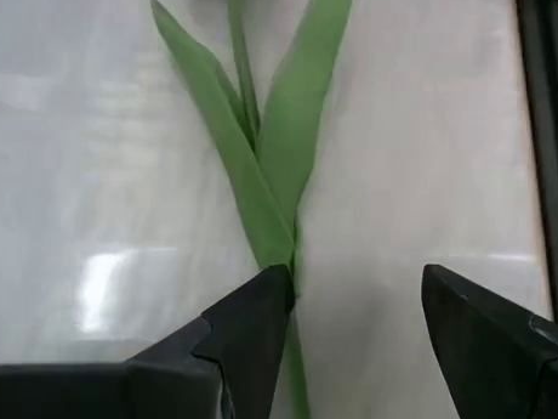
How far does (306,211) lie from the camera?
0.409 feet

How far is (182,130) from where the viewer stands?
126 mm

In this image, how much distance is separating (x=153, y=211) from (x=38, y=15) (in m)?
0.07

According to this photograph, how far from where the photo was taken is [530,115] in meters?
0.14

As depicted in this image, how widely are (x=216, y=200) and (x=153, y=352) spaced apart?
64 millimetres

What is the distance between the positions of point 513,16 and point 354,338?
138 millimetres

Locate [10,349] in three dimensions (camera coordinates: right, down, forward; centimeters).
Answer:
(-6.9, 3.6, 10.8)

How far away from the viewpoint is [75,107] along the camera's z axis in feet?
0.40

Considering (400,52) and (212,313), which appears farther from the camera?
(400,52)

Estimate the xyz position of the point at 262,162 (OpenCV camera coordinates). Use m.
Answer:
(-0.005, -0.015, 0.125)

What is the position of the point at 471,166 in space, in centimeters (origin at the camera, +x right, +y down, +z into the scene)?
(6.7, -1.5, 13.2)

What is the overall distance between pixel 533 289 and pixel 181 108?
130 mm

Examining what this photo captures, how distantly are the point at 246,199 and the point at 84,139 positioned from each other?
5.0 cm

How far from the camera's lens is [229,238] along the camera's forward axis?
119 millimetres

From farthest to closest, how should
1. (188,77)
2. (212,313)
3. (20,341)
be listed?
(188,77) → (20,341) → (212,313)

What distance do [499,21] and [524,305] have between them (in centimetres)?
10.8

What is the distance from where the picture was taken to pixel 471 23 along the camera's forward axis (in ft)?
0.47

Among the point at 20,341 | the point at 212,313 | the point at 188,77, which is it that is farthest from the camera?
the point at 188,77

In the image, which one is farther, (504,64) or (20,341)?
(504,64)

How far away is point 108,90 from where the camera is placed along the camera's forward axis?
123 millimetres

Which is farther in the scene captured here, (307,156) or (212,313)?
(307,156)

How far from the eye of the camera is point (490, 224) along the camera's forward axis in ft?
0.42

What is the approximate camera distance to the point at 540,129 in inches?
5.36
